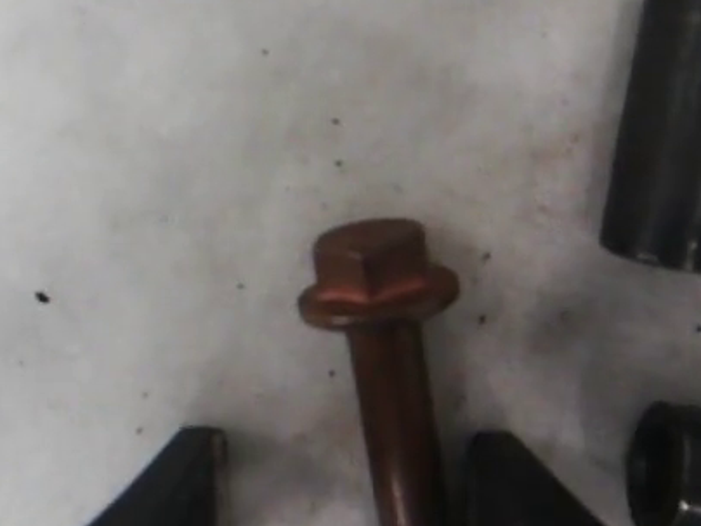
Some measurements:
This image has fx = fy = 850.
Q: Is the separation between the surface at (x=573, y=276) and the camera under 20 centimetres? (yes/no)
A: yes
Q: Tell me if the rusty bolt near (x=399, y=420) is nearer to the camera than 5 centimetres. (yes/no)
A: no
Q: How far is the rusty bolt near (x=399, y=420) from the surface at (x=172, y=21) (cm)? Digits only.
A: 6.2
